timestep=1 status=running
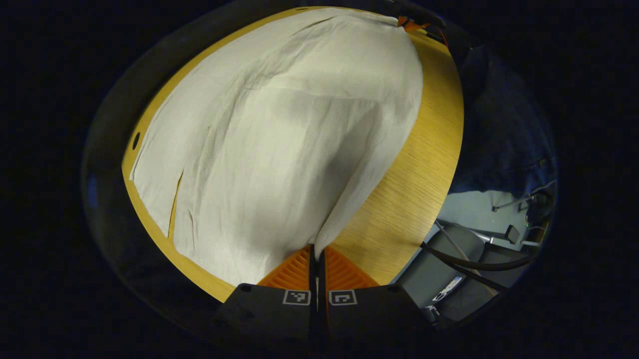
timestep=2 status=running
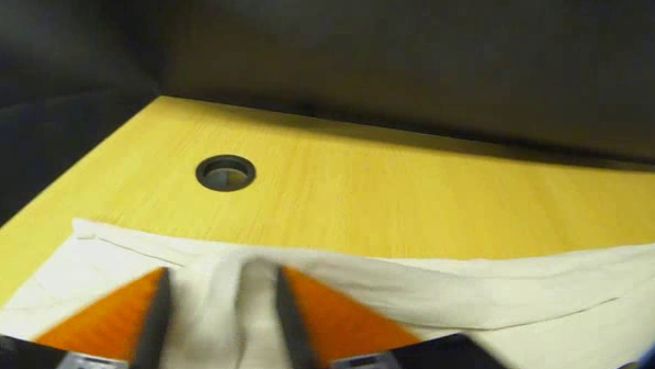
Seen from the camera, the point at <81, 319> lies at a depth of 8 centimeters.
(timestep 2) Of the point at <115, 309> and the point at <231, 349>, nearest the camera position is the point at <115, 309>.
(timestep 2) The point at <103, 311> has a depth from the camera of 9 centimeters.
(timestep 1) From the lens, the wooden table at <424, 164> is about 13 centimeters away.
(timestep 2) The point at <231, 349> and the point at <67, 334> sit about 6 centimeters from each other.
